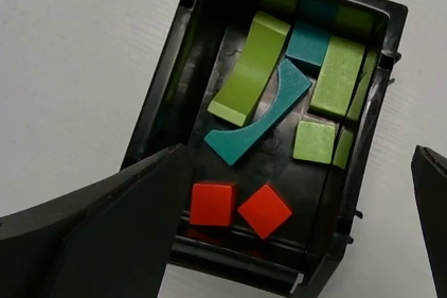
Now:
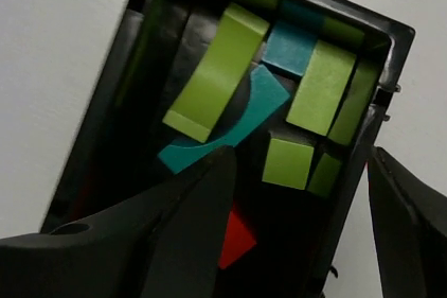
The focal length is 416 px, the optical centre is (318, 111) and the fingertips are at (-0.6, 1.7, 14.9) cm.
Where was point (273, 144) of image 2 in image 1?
[301, 126]
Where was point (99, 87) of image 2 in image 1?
[154, 80]
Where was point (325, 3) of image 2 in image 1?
out of view
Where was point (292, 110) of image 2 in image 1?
[315, 95]
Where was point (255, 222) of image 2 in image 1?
[289, 194]
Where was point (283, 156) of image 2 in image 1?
[310, 135]
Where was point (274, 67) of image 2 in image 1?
[297, 60]
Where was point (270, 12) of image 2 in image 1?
[291, 14]
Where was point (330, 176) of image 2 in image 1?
[347, 149]
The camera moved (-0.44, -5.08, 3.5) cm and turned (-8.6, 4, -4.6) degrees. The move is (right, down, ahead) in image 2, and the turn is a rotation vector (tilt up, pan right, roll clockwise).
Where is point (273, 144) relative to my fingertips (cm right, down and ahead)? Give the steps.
Match in image 1: (301, 126)
Lens distortion: small
Without the rotation = (301, 126) rotated by (8.6, -4, 4.6) degrees = (273, 61)
Disparity in y = 61 − 144 = -83 px
Pixels from centre = 61 − 111 = -50 px
Depth = (focal length × move down − pixels from centre × move ahead) ÷ disparity = (416 × (-5.08) − (-50) × 3.5) ÷ (-83) = (-2113.28 − (-175)) ÷ (-83) = -1938.28 ÷ (-83) = 23.4 cm
Right of the camera = (x − centre x) × depth ÷ focal length = (273 − 318) × 23.4 ÷ 416 = -2.5 cm
Down from the camera = (y − centre y) × depth ÷ focal length = (144 − 111) × 23.4 ÷ 416 = 1.9 cm
From the fingertips = (right, down, depth) − fingertips = (-2.5, 1.9, 23.4) − (-0.6, 1.7, 14.9) = (-1.9, 0.2, 8.5) cm
Would the fingertips close on that exact spot? no
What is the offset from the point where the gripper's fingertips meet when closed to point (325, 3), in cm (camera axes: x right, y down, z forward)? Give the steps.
Match in image 1: out of view, so can't triangulate
Depth by eye ≈ 18.2 cm
Right of the camera = (x − centre x) × depth ÷ focal length = (325 − 318) × 18.2 ÷ 416 = 0.3 cm
Down from the camera = (y − centre y) × depth ÷ focal length = (3 − 111) × 18.2 ÷ 416 = -4.7 cm
From the fingertips = (right, down, depth) − fingertips = (0.3, -4.7, 18.2) − (-0.6, 1.7, 14.9) = (0.9, -6.4, 3.3) cm
Would the fingertips close on that exact spot? no
